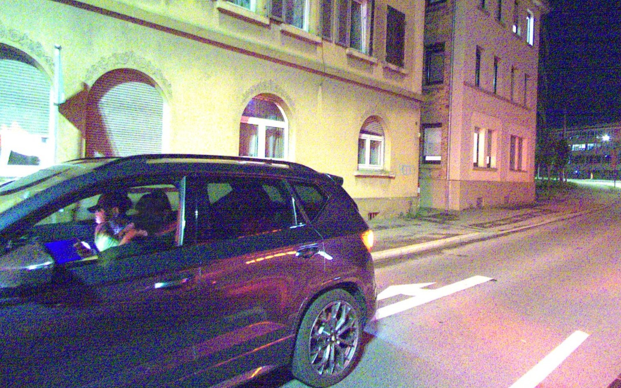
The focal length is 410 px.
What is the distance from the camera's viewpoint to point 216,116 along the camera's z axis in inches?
316

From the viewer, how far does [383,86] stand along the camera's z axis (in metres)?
11.8

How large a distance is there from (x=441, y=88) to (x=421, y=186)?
12.5 ft

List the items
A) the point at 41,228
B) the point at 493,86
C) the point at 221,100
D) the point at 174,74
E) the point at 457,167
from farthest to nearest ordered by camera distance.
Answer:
the point at 493,86 > the point at 457,167 > the point at 221,100 > the point at 174,74 > the point at 41,228

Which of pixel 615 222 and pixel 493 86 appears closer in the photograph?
pixel 615 222

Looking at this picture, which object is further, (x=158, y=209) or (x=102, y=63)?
(x=102, y=63)

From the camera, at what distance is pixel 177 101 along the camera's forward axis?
7400 mm

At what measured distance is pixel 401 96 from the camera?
12.7 meters

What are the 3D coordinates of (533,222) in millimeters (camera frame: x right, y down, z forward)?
(6881, 841, 13014)

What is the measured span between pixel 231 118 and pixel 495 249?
5950mm

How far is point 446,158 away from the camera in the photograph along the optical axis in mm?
16160

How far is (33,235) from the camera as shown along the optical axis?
3039 millimetres

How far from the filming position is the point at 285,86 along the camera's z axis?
9221 millimetres

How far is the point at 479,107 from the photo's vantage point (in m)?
16.7

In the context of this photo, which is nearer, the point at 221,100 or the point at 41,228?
the point at 41,228

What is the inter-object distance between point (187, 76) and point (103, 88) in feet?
4.89

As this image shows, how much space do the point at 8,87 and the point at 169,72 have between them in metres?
2.44

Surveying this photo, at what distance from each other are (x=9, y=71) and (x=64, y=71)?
2.29 ft

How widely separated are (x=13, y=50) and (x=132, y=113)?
1874 mm

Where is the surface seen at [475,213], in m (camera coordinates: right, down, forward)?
(5.81, 0.63, 14.77)

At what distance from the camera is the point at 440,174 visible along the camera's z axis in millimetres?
16369

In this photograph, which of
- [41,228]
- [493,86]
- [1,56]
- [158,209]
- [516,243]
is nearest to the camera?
[158,209]

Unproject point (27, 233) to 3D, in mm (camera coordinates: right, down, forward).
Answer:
(-2084, 280, 2987)
